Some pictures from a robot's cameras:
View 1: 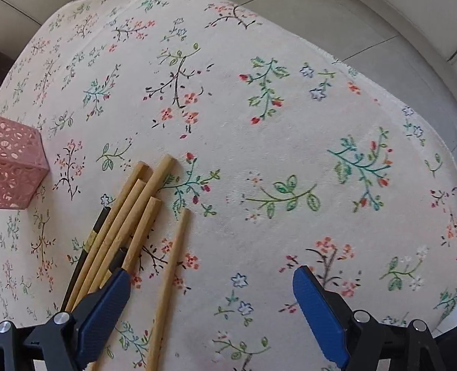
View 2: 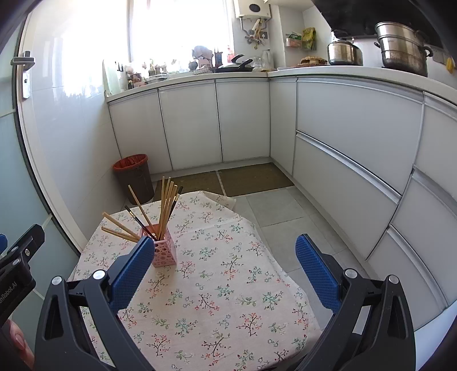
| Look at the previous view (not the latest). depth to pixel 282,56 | 14.3 centimetres |
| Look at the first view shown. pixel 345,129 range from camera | 12.7 centimetres |
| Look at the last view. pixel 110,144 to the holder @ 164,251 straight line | 102.4 centimetres |
